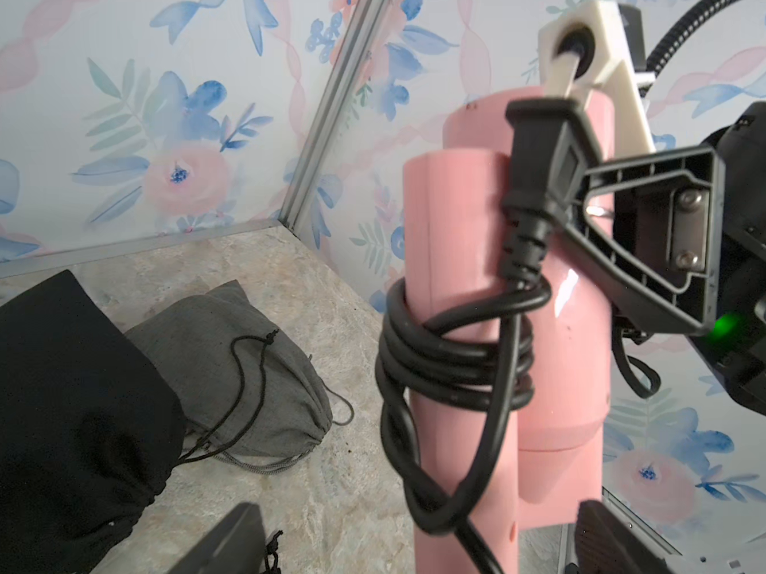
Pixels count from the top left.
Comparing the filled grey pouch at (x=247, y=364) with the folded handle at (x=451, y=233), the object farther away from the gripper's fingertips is the filled grey pouch.
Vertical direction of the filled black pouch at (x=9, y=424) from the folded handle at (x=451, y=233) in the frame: down
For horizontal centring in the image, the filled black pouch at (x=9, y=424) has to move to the right.
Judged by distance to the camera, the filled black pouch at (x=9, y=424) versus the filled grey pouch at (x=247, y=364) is closer.
